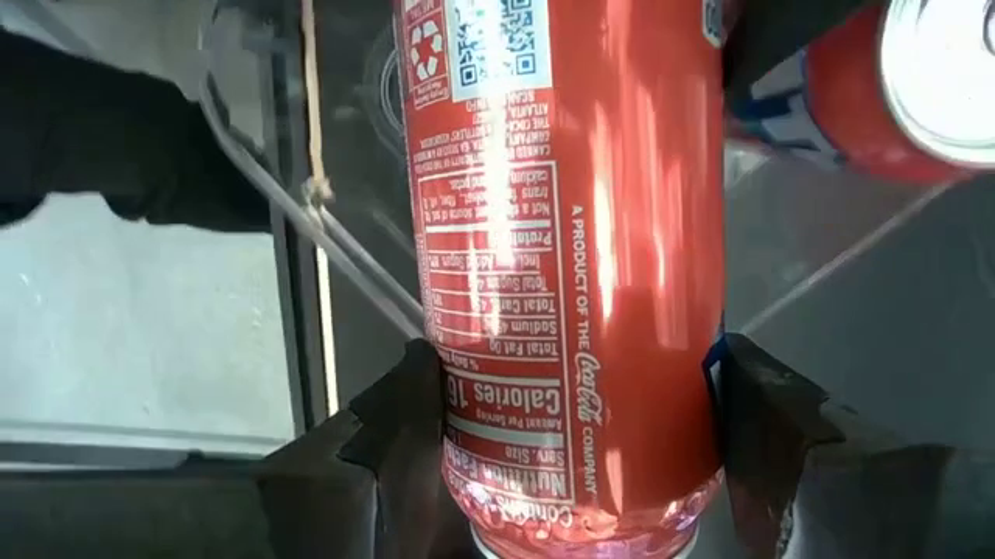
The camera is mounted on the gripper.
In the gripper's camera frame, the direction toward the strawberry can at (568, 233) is up.
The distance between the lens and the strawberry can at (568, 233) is 7 centimeters.
